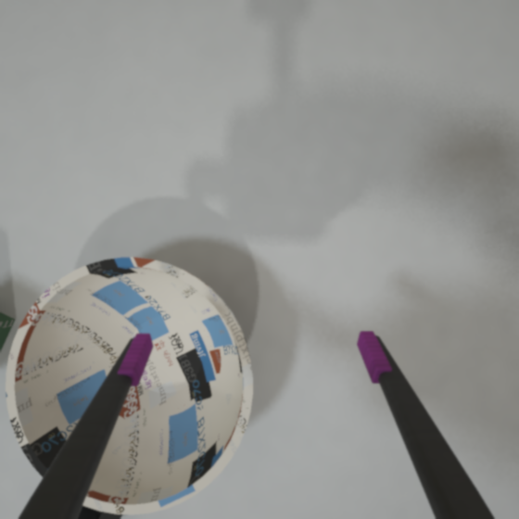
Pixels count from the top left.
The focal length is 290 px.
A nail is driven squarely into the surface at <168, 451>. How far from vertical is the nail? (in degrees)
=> Roughly 56 deg.
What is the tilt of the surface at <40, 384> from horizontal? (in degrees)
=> Roughly 71 deg.
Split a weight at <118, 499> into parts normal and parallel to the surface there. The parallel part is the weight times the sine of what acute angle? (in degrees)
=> Roughly 82 deg.
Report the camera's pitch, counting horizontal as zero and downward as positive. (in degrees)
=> Roughly 86 deg.
